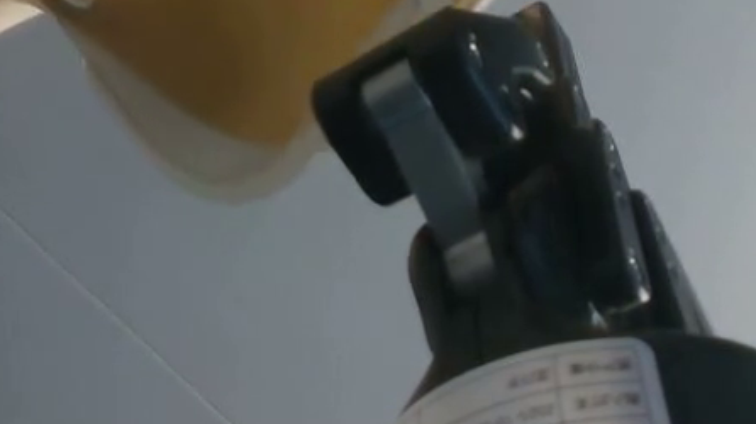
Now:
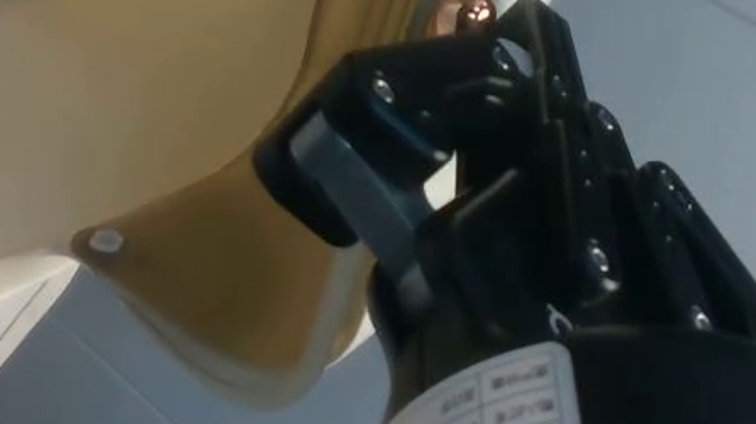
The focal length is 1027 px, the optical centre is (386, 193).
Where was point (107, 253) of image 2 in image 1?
[77, 8]
